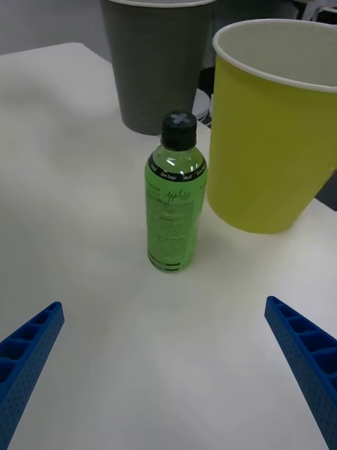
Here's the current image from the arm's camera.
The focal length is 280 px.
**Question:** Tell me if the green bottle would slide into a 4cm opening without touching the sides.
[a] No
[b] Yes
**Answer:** a

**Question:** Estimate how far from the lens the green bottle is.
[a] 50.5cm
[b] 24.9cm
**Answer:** b

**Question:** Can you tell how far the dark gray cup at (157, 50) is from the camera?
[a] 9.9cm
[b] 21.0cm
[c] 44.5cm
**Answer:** c

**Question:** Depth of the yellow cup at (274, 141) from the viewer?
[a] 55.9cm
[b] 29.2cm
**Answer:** b

